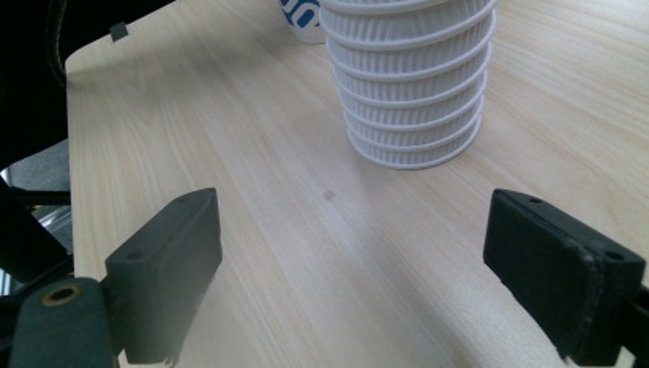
(1) Say the depth of the spot at (307, 318). Use cm. Tell me briefly.
Solution: Roughly 15.3 cm from the viewpoint.
(2) The spot at (207, 318) vs the spot at (370, 341), which is nearer the lens? Tell me briefly.
Solution: The spot at (370, 341) is in front.
(3) What's the range from the camera to the spot at (529, 144) in cm? Tell me briefly.
Solution: Maybe 18.1 cm.
(4) If I drew a straight line from the spot at (307, 318) to the spot at (577, 217), how long would it be in cm? Tell me briefly.
Solution: I get 12.8 cm.
(5) What's the spatial distance between the spot at (405, 248) and the spot at (529, 144) in cm? Tell me briefly.
Solution: I'd say 8.9 cm.
(6) Estimate how far the spot at (207, 318) lies from the spot at (338, 152) in the physical scene. Use cm. Tell me briefly.
Solution: That's roughly 11.5 cm.
(7) Distance of the spot at (405, 248) from the lens in cm? Tell me briefly.
Solution: Somewhere near 16.2 cm.
